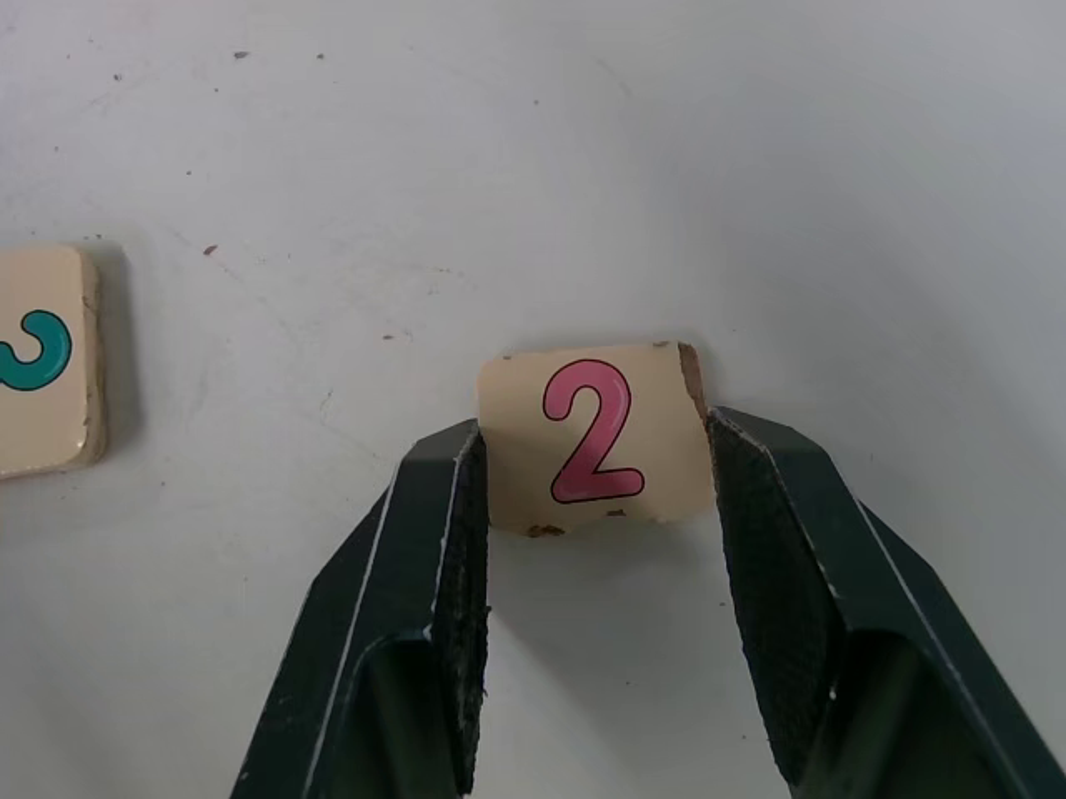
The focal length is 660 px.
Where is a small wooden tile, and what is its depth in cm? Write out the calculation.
Location: (50, 350)
Edges: (52, 247), (52, 470)
Size in the image = 470 - 247 = 223 px
Real size ≈ 3.5 cm
Distance = focal length * real size / size in the image = 660 * 3.5 / 223 = 10.4 cm
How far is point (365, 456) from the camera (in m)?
0.100
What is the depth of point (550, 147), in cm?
11.3
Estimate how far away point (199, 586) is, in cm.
9.4
